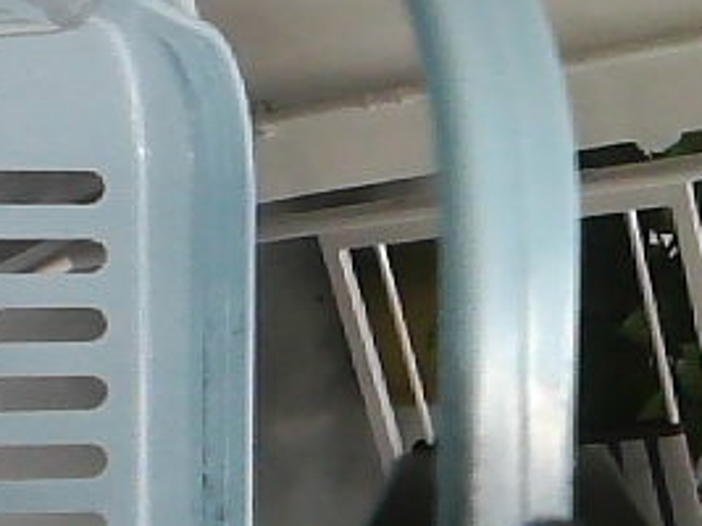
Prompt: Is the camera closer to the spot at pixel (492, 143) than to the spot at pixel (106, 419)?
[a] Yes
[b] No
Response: a

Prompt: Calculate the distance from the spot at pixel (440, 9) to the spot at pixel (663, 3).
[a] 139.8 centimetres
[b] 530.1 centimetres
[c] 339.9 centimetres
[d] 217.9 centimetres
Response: a

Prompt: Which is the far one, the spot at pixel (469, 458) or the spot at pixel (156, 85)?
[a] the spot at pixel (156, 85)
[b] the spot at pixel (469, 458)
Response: a

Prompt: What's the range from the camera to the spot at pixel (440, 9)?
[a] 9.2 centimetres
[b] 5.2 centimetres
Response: a

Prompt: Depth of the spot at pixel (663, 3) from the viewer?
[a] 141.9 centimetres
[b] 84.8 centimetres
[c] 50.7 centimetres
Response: a

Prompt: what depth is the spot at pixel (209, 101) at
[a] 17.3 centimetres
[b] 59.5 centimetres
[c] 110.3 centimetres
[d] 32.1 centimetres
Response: d

